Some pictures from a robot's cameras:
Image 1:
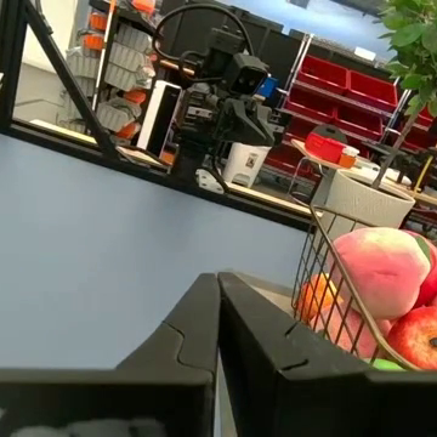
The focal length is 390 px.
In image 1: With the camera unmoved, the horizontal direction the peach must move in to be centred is left.
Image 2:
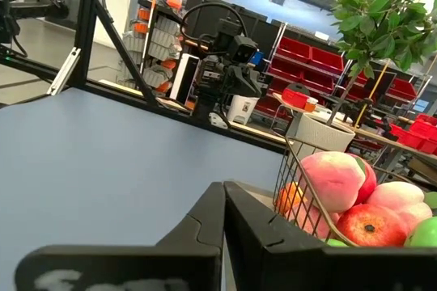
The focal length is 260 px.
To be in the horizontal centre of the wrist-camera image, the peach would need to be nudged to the left.
